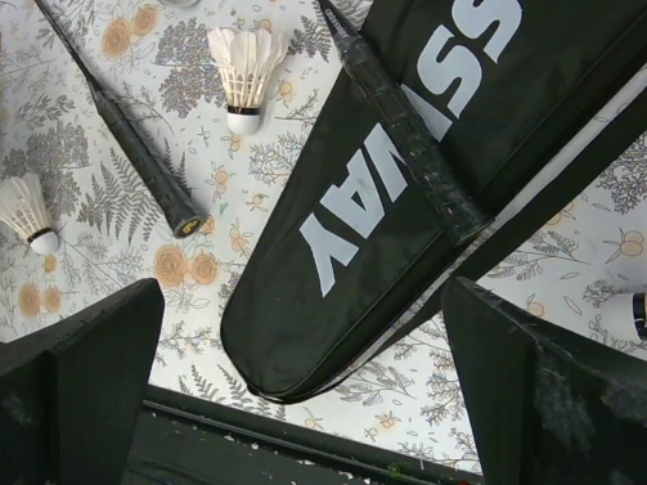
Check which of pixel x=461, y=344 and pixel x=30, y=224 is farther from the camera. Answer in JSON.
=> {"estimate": "pixel x=30, y=224"}
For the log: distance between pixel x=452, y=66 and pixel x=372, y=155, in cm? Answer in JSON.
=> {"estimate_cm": 8.1}
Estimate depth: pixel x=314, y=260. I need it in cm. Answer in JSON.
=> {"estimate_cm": 37.8}
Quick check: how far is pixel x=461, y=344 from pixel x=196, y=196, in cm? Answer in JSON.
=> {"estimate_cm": 35.3}
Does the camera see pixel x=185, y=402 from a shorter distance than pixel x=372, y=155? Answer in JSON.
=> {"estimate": false}
